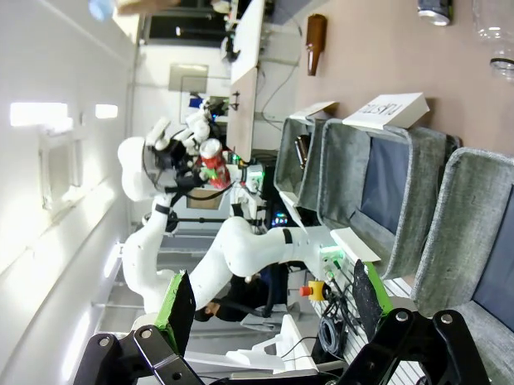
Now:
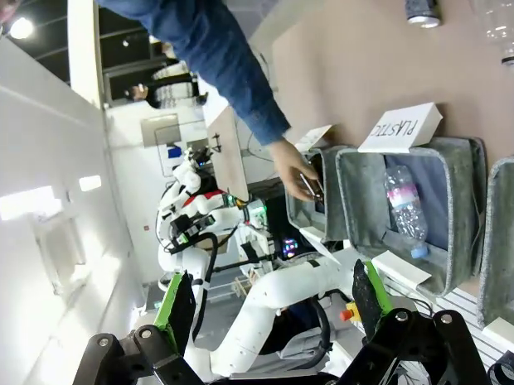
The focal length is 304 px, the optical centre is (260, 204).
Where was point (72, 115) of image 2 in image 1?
[105, 43]
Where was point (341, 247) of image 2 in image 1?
[317, 223]
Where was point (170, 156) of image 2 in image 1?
[190, 105]
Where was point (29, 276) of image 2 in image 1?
[23, 184]
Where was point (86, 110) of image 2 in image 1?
[121, 41]
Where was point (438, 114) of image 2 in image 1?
[426, 106]
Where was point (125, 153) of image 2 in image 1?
[148, 92]
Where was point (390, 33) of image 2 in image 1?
[404, 25]
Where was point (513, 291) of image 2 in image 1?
[455, 296]
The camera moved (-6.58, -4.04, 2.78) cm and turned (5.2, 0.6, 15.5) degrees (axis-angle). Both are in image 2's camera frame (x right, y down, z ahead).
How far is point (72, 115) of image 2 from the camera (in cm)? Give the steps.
Match in image 1: (105, 43)
Lens distortion: too large to triangulate
Depth: about 361.4 cm
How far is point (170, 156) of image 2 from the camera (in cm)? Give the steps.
Match in image 1: (190, 105)
Lens distortion: too large to triangulate
Depth: about 535.6 cm
